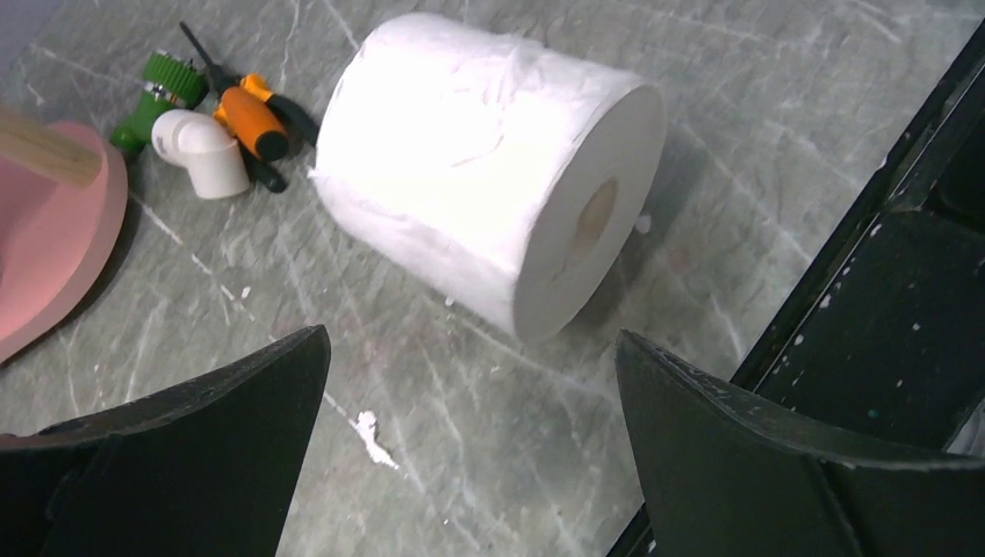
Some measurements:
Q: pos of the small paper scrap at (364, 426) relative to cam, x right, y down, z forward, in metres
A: (-0.067, 0.077, 0.264)
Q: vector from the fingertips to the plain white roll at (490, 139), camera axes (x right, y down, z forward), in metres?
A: (0.006, -0.062, 0.009)
